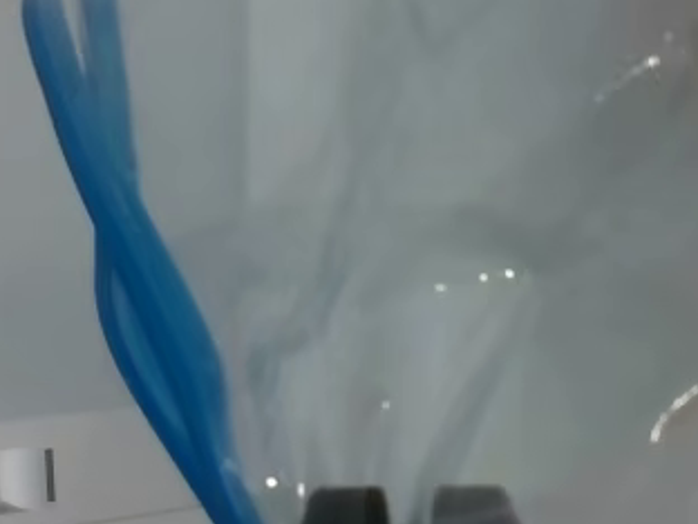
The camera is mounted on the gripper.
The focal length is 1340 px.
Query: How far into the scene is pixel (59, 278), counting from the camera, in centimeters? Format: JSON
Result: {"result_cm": 84.8}
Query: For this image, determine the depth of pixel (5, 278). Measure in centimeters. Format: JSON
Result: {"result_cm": 84.0}
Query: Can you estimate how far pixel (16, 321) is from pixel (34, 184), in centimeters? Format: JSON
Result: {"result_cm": 9.3}
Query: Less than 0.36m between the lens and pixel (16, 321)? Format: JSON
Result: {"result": false}
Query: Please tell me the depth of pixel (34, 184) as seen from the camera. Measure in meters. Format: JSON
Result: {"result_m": 0.820}
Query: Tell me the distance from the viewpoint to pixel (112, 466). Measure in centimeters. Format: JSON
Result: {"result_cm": 172.5}
